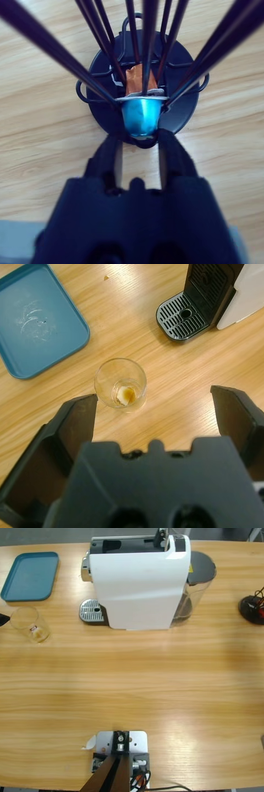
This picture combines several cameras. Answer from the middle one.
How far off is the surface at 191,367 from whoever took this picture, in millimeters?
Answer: About 299 millimeters.
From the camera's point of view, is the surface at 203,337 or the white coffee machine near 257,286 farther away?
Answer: It would be the surface at 203,337.
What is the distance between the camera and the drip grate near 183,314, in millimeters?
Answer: 298 millimeters from the camera.
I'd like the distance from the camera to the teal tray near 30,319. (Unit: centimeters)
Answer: I'd say 36.0 centimeters.
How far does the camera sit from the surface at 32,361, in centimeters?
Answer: Close to 34.0 centimeters.
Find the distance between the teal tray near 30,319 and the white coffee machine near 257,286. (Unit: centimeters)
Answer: Estimated: 40.5 centimeters.
